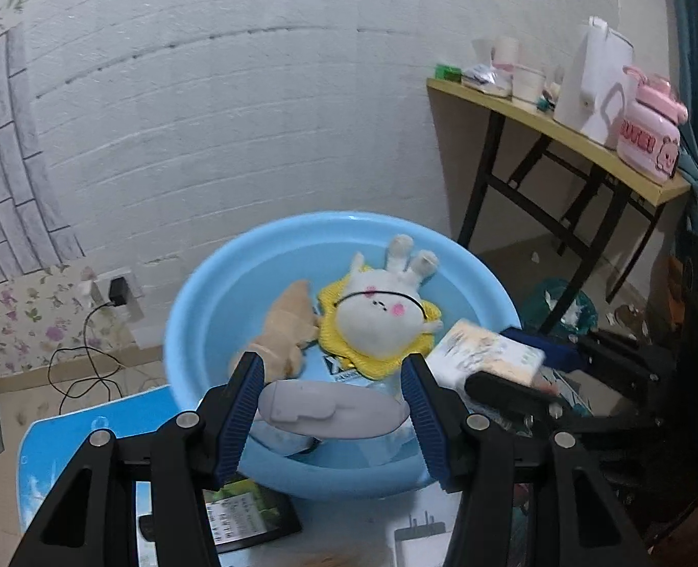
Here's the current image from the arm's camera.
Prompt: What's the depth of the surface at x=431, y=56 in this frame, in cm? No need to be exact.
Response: Close to 59 centimetres.

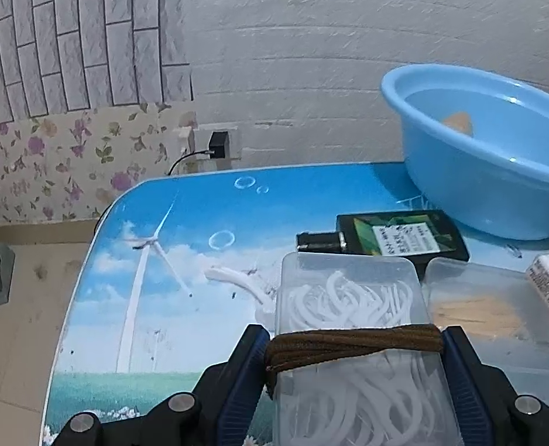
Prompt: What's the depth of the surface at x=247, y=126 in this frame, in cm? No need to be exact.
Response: Close to 86 centimetres.

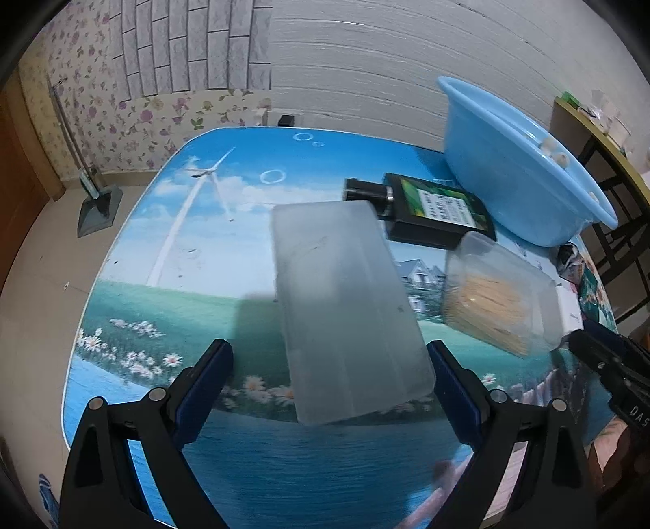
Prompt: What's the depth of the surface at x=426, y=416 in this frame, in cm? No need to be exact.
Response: Close to 11 centimetres.

